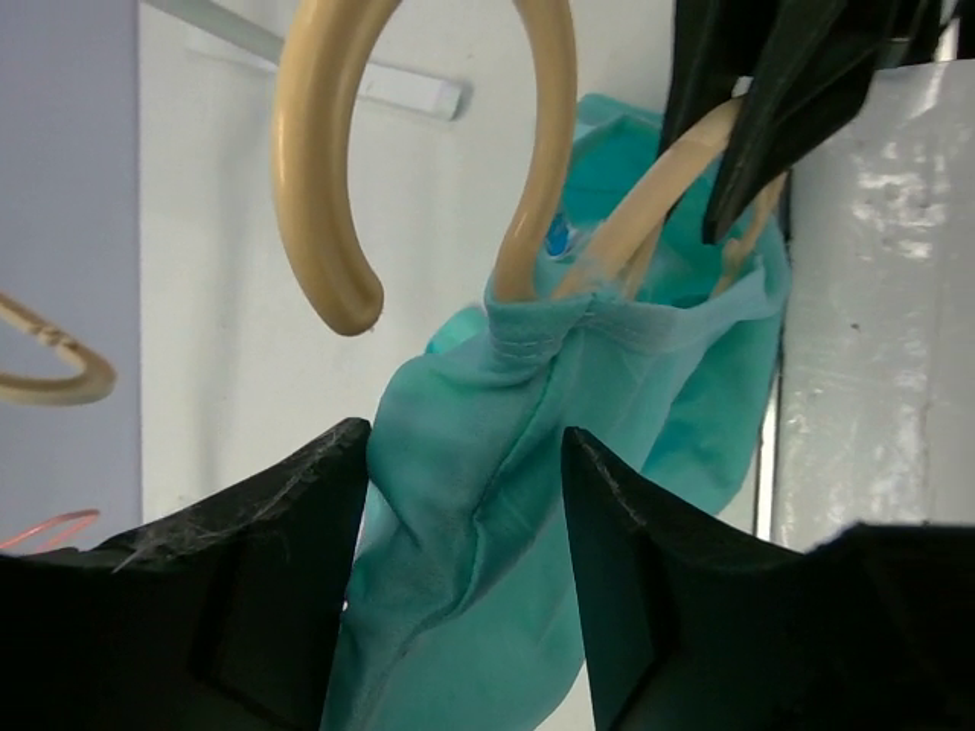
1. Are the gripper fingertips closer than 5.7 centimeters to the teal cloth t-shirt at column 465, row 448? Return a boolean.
true
